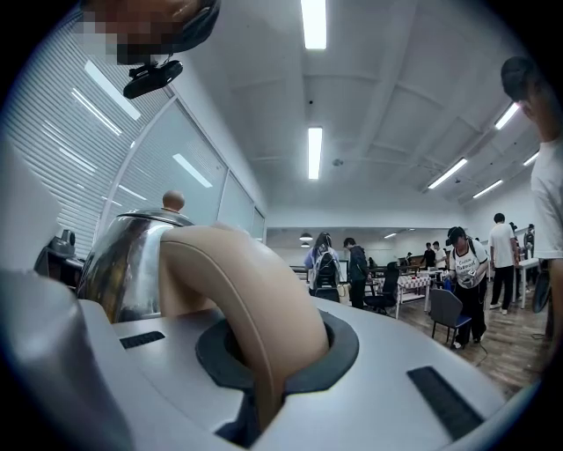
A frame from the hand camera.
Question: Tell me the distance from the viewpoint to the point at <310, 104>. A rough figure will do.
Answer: about 1.8 metres

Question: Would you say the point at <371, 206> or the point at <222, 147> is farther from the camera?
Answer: the point at <371, 206>

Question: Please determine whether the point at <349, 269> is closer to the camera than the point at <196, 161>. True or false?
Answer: false

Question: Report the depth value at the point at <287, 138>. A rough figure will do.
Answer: about 2.5 metres

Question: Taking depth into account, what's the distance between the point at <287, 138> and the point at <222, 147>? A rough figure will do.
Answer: about 1.6 metres

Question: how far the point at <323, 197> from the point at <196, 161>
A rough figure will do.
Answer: about 3.3 metres

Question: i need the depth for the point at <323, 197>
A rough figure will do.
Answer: about 3.7 metres

